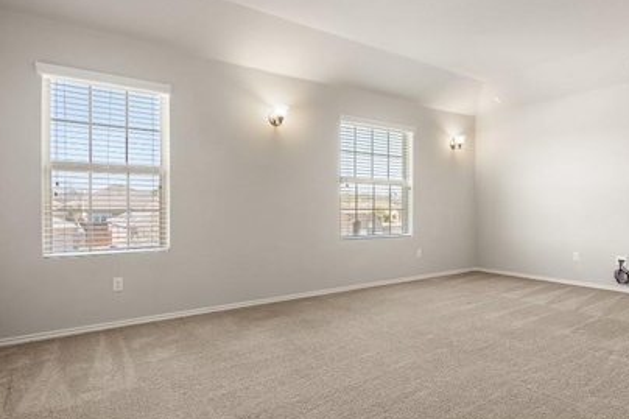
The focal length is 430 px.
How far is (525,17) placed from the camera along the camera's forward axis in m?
3.81

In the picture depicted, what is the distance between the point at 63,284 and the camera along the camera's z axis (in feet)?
12.7

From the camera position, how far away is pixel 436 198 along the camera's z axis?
6.35m

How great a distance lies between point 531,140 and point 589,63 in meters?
1.44

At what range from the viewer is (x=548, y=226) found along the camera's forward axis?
5670mm

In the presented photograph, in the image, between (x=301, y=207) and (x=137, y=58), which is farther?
(x=301, y=207)

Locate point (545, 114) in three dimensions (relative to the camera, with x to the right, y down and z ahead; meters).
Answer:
(3.32, -1.36, 5.74)

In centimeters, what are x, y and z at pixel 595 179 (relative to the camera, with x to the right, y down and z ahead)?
(368, -39, 513)

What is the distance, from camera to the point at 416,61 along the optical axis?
16.8 ft

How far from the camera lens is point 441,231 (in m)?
6.39

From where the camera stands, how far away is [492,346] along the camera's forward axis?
10.2 feet

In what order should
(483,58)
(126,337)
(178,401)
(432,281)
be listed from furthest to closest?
(432,281)
(483,58)
(126,337)
(178,401)

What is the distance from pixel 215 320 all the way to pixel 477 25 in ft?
12.5

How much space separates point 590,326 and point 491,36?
3018mm

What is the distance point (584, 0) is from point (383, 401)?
3.60m

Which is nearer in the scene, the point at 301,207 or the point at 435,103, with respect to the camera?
the point at 301,207

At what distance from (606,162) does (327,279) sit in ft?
12.7

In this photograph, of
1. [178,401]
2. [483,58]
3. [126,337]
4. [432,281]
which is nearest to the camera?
[178,401]

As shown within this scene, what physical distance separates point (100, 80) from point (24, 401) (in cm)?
260

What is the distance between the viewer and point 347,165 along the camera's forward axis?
5.60m

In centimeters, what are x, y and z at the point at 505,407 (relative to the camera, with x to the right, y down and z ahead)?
(104, 108, 217)

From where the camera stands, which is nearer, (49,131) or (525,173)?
(49,131)

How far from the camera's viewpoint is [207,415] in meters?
2.33
